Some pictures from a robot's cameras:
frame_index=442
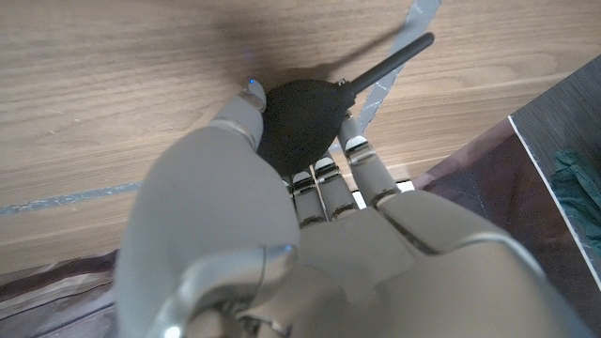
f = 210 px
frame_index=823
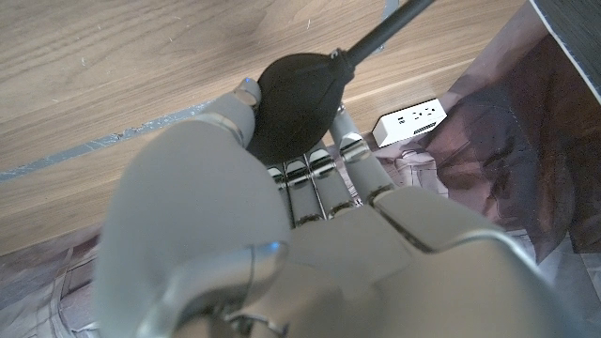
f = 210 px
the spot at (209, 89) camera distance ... 0.267 meters
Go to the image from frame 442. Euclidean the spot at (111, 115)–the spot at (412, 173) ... 0.451 meters
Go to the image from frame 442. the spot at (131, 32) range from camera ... 0.097 meters
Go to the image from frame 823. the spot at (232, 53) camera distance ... 0.232 meters
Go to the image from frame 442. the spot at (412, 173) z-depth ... 0.417 meters
